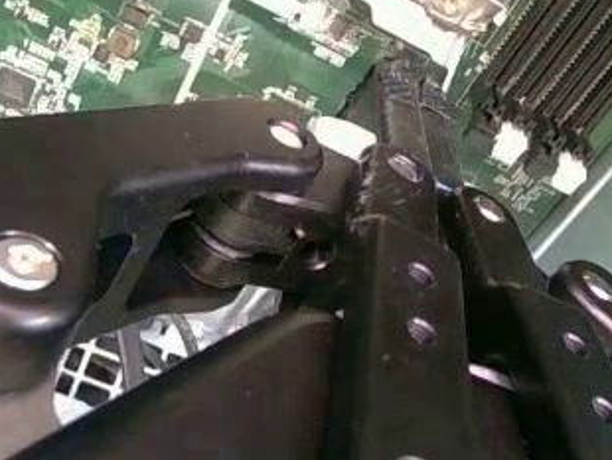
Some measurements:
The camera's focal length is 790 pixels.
The range from the camera to the spot at [569, 66] is 21.5 centimetres.
Looking through the camera, the spot at [443, 8] is about 20.1 centimetres away.
Of the spot at [567, 342] and the spot at [433, 52], the one with the larger depth is the spot at [433, 52].
From the lens, the spot at [583, 156] is about 21.6 centimetres away.
From the viewpoint of this photo, the spot at [356, 312] is 8.3 centimetres away.
Looking through the camera, the spot at [38, 247] is about 7.3 centimetres away.
